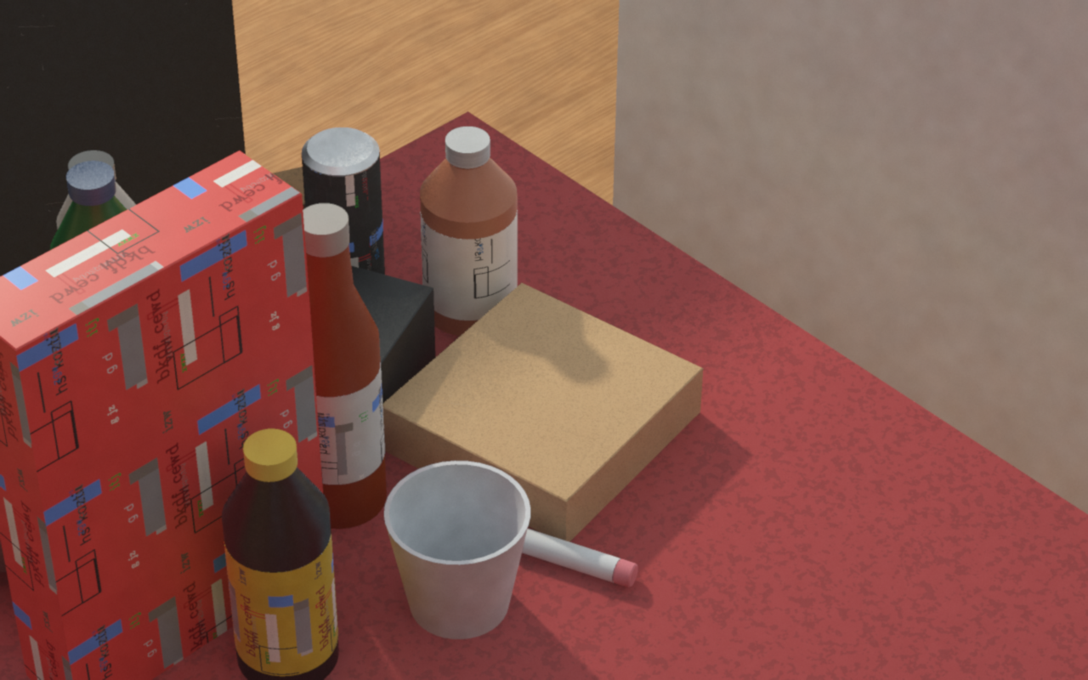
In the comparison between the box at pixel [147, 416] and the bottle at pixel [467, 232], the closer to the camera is the box.
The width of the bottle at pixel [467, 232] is 0.07 m.
